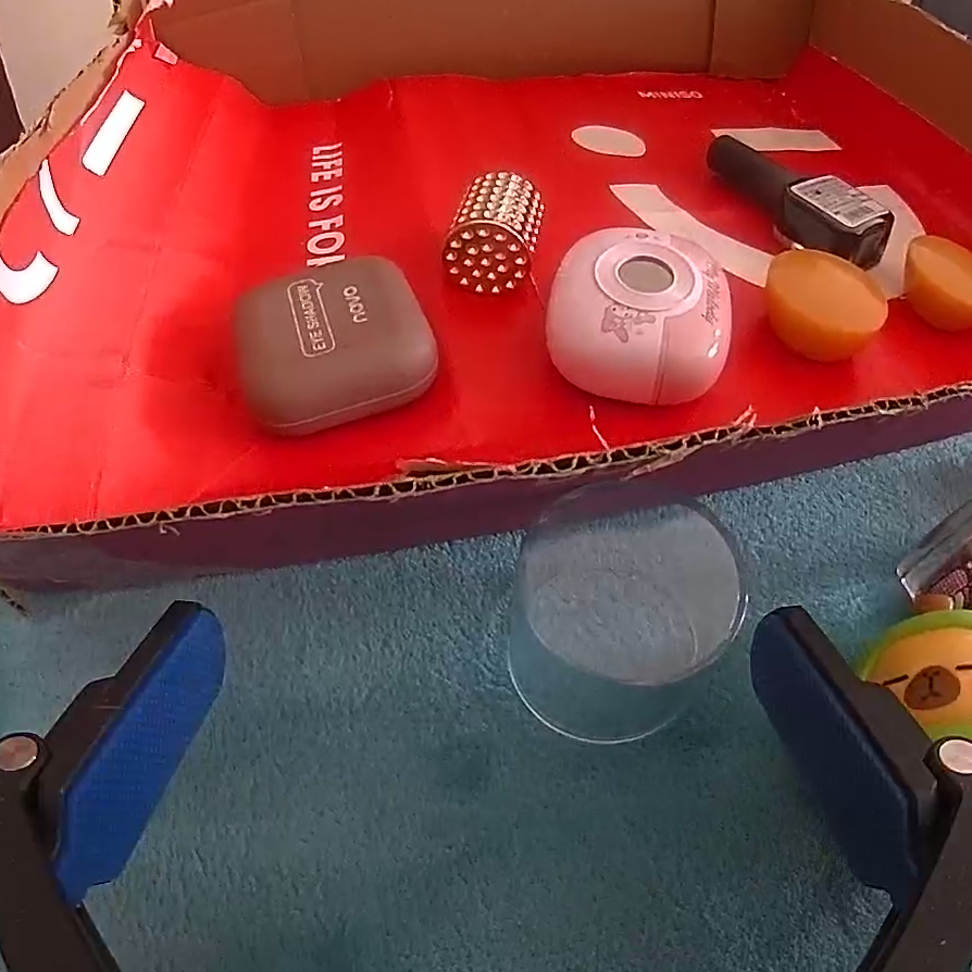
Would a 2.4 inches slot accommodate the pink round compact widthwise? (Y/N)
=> Y
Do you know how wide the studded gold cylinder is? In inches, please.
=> 0.9
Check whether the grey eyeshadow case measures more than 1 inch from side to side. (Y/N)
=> Y
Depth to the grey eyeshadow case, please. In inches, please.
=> 5.9
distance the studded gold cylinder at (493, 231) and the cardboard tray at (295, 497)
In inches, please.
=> 4.0
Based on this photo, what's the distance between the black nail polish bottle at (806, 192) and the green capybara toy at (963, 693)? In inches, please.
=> 6.7
